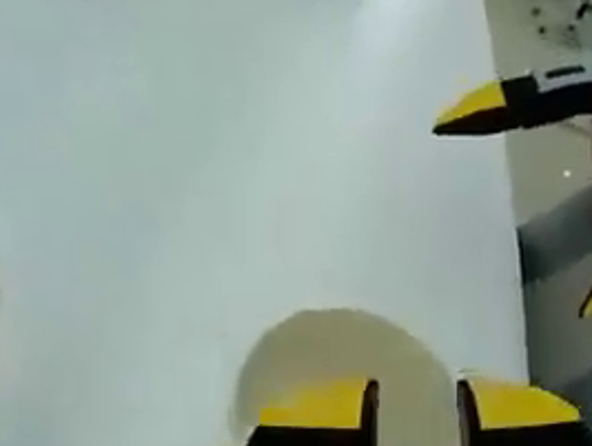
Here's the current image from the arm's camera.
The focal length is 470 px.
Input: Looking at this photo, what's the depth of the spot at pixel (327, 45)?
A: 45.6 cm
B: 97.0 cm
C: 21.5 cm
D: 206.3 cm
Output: A: 45.6 cm
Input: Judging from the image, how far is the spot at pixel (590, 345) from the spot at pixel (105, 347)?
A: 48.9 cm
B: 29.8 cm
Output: B: 29.8 cm
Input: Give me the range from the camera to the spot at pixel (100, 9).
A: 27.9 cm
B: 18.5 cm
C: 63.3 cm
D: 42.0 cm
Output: D: 42.0 cm
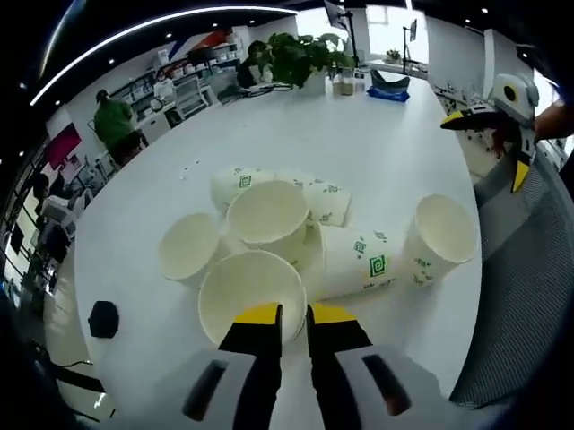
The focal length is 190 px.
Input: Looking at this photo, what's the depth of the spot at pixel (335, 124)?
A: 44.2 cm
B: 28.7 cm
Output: A: 44.2 cm
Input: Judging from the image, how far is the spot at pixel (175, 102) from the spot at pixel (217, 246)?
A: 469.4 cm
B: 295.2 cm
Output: B: 295.2 cm
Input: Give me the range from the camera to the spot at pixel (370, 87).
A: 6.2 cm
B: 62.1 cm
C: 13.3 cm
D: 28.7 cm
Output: B: 62.1 cm
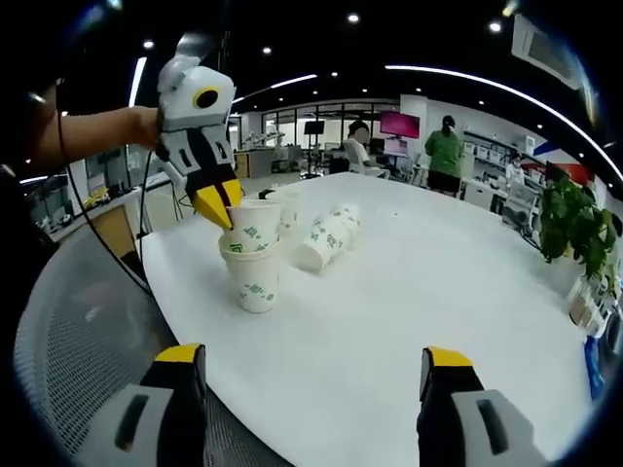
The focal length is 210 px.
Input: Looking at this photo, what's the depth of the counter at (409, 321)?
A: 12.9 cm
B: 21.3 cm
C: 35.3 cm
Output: B: 21.3 cm
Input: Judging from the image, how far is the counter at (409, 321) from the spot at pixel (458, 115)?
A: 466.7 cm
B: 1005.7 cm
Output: A: 466.7 cm
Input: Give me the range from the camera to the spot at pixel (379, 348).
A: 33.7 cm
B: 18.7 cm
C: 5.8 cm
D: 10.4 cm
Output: B: 18.7 cm
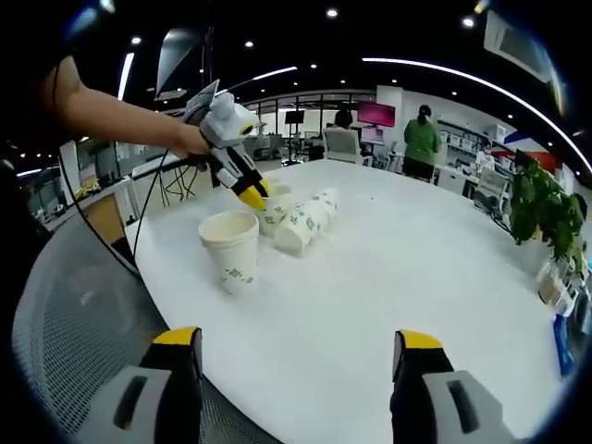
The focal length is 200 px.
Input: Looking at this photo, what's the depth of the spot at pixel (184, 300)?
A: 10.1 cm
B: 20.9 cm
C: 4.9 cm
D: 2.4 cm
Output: B: 20.9 cm
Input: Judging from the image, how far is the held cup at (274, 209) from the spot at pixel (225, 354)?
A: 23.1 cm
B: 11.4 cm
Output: A: 23.1 cm
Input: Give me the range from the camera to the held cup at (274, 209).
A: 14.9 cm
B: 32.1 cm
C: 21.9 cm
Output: B: 32.1 cm
